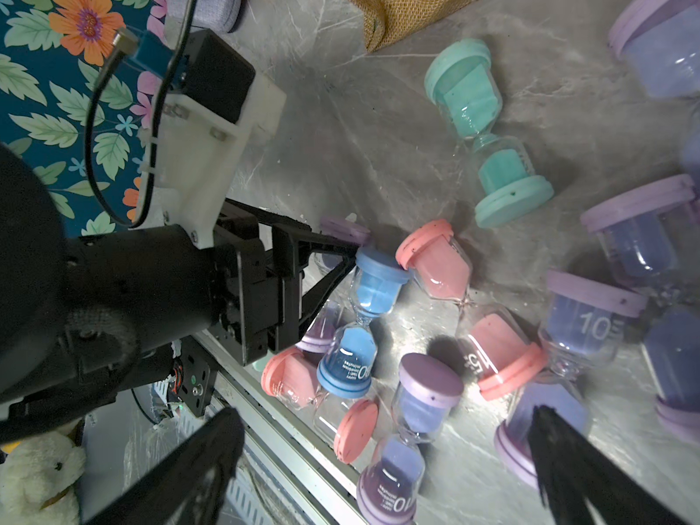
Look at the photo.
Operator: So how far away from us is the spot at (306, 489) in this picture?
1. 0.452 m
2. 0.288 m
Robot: 2
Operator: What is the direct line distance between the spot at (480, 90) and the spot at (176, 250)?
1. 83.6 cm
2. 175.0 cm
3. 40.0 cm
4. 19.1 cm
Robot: 4
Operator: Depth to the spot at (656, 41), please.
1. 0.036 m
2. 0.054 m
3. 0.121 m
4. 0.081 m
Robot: 3
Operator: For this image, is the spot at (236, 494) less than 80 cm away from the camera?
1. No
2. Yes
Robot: 2
